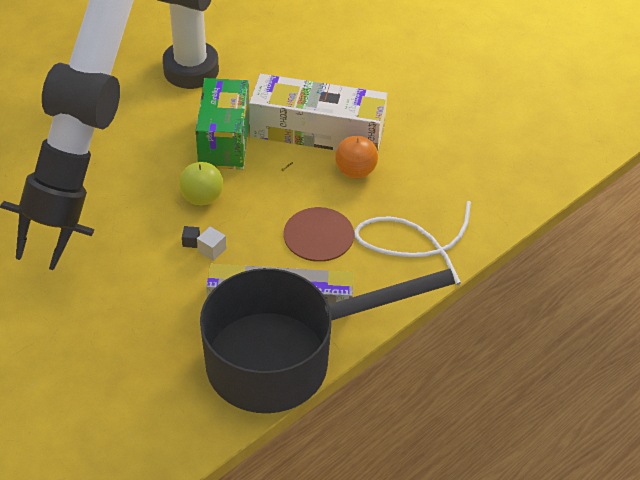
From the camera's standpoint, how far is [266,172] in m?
1.856

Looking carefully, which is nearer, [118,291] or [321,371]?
[321,371]

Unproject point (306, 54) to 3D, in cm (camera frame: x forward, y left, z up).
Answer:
(204.3, 2.3, 31.5)

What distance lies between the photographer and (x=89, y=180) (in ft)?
6.025

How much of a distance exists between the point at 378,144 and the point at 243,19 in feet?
1.319

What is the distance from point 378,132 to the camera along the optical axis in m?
1.843

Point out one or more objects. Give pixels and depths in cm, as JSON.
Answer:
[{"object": "coaster", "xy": [318, 234], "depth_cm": 176.8}]

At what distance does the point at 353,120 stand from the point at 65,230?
48.7 cm

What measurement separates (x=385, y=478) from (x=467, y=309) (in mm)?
496

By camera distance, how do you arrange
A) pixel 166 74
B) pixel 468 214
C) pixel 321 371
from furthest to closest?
1. pixel 166 74
2. pixel 468 214
3. pixel 321 371

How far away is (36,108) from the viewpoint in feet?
6.365

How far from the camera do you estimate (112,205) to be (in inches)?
71.00

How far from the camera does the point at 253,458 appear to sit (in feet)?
8.315

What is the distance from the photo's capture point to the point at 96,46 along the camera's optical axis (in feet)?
5.041

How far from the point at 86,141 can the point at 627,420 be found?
5.025ft

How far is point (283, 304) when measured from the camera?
5.419 ft

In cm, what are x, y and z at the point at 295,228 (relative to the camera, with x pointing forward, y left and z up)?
(177.5, 3.6, 1.7)

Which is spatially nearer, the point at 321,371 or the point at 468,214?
the point at 321,371
